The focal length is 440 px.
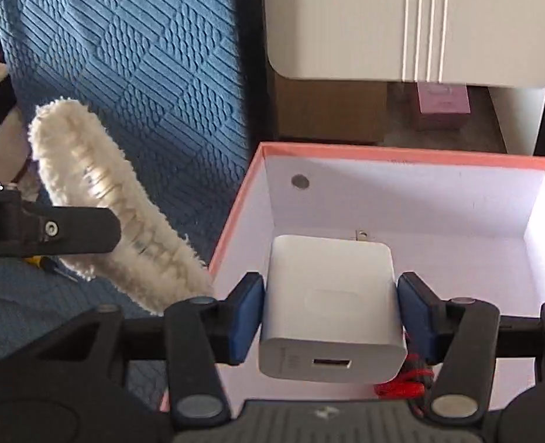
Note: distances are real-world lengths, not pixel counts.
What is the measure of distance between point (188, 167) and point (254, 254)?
0.152 m

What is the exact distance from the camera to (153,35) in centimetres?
41.3

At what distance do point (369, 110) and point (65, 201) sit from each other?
1.017 m

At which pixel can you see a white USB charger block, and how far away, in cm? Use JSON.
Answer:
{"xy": [333, 313], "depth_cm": 11.9}

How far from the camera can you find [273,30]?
375mm

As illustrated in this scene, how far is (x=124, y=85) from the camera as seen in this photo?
46.4 cm

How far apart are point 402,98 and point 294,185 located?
0.953 metres

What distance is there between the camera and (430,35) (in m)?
0.348

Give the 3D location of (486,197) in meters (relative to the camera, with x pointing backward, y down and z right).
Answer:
(-0.410, -0.022, 0.219)

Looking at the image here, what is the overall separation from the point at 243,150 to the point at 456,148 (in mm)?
874

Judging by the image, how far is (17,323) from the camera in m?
0.432

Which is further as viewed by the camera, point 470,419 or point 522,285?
point 522,285

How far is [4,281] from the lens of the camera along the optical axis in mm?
482

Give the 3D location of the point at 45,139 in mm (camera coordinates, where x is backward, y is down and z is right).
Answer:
(-160, -31, -95)

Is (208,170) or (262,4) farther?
(208,170)

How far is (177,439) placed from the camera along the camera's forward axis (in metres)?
0.054

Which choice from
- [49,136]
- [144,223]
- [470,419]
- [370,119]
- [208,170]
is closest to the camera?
[470,419]

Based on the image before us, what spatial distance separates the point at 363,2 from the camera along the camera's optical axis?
343 mm

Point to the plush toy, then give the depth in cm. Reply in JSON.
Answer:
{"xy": [135, 216], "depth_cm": 18.7}
